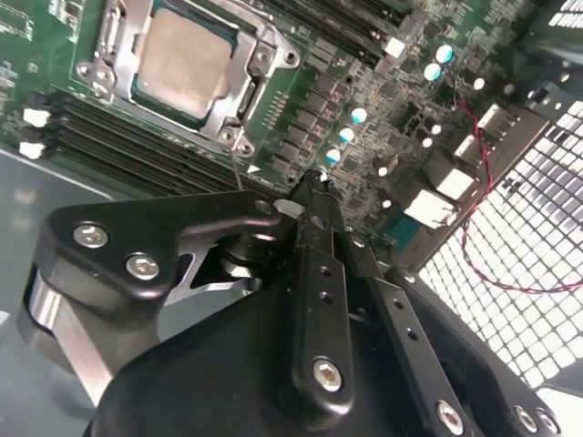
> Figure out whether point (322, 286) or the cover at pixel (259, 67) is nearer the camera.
point (322, 286)
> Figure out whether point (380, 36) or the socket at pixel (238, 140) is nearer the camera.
point (380, 36)
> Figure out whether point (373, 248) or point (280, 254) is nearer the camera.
point (280, 254)
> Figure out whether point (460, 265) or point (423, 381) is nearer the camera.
point (423, 381)
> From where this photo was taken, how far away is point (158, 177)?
0.219 m
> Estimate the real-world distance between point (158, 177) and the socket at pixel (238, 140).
0.057 m
